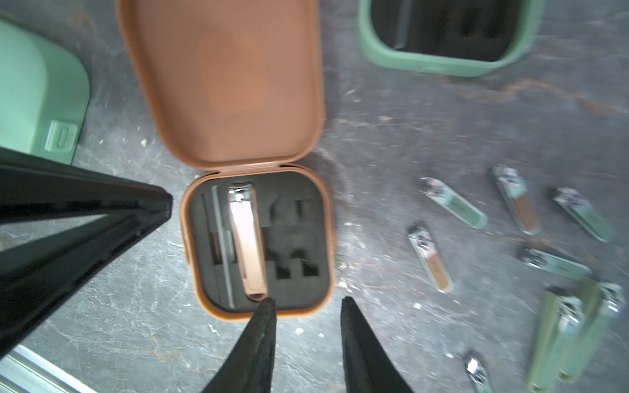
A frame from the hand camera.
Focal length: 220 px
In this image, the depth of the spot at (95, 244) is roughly 4 in.
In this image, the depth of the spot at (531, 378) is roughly 7 in.
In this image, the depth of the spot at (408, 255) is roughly 7 in.
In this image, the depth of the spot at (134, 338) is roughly 8 in.
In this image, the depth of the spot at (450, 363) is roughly 7 in.
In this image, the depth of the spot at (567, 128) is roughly 7 in.
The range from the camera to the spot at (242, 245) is 7 in.
